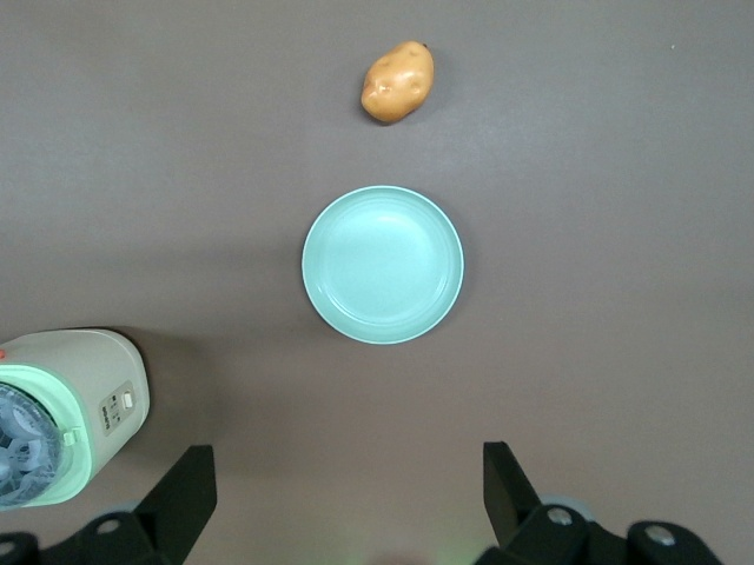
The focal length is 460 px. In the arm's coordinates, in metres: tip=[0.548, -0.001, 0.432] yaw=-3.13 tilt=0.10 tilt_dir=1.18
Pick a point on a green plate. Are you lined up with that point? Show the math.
Green plate: pixel (383, 264)
Where the gripper would land: (388, 252)
Offset right in the image ≈ -0.007 m
Offset up in the image ≈ -0.016 m
Image right, in the arm's axes = (cos(yaw), sin(yaw)) = (cos(-3.13), sin(-3.13)) = (-1.000, -0.012)
Image up, in the arm's axes = (-sin(yaw), cos(yaw)) = (0.012, -1.000)
Move = offset right · image right + offset up · image up = -0.007 · (-1.000, -0.012) + (-0.016) · (0.012, -1.000) = (0.007, 0.016) m
New position = tip + move = (0.548, -0.001) + (0.007, 0.016) = (0.555, 0.015) m
Length of the move = √(0.007² + 0.016²) = 0.017 m
Lined up (within 0.02 m)? 0.017 < 0.02, so yes
